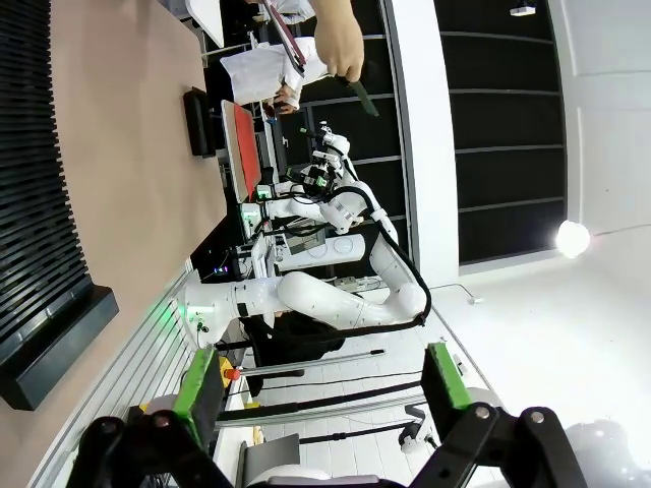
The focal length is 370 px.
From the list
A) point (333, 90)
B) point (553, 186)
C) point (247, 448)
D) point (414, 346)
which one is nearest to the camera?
point (247, 448)

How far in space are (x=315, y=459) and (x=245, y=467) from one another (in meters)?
2.092

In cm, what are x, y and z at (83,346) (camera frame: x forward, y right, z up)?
(28.2, -22.3, -8.9)

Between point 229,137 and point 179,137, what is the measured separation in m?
1.183

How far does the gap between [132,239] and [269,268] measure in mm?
2075

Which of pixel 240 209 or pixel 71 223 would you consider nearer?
pixel 71 223

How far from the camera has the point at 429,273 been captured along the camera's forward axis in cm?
543.0

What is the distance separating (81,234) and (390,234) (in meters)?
0.932

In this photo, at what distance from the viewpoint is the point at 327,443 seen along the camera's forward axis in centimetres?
302.9

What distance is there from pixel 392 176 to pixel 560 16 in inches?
156.67

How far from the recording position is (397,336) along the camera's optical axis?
453.9cm

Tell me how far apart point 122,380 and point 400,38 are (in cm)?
500.0

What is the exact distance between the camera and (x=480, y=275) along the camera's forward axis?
552.4 cm

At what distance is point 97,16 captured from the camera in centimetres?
39.1

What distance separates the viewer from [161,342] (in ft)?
2.774

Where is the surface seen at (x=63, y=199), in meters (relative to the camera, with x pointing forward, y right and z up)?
(0.309, -0.268, 0.051)

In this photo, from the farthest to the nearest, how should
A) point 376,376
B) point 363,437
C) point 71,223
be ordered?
point 376,376, point 363,437, point 71,223

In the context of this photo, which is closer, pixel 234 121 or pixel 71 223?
pixel 71 223

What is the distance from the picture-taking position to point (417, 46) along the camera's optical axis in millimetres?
4353

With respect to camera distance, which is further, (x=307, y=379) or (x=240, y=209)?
(x=307, y=379)

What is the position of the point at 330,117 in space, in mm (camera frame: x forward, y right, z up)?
(4893, 69, 1832)

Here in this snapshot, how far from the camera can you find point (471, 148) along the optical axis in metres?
5.081

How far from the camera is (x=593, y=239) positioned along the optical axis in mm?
4898
